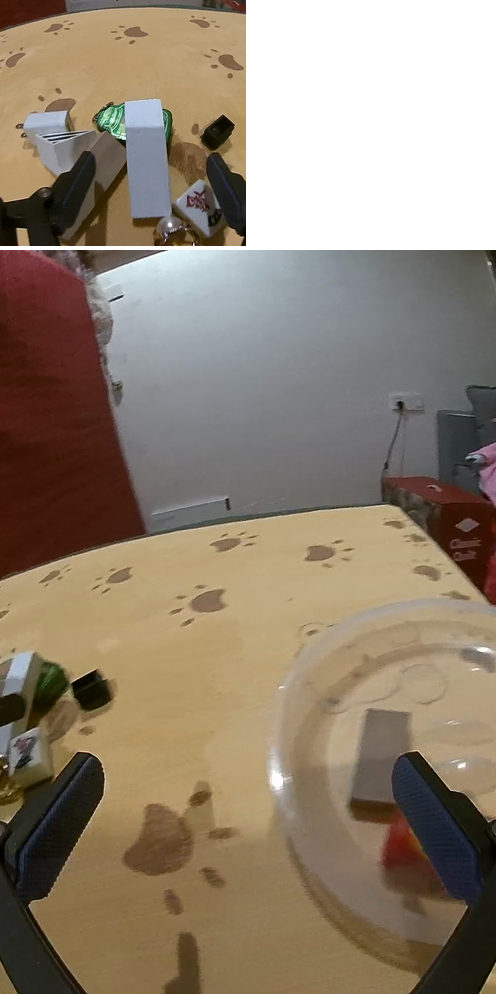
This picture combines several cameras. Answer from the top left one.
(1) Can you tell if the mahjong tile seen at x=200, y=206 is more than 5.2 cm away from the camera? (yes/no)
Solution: Yes
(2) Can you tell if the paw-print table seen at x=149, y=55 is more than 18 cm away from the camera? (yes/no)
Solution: Yes
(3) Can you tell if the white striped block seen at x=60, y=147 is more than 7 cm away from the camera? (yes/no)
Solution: Yes
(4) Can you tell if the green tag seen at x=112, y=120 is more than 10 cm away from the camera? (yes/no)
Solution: Yes
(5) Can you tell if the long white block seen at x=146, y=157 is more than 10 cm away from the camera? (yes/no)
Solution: Yes
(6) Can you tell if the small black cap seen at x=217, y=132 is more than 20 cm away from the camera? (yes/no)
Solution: No
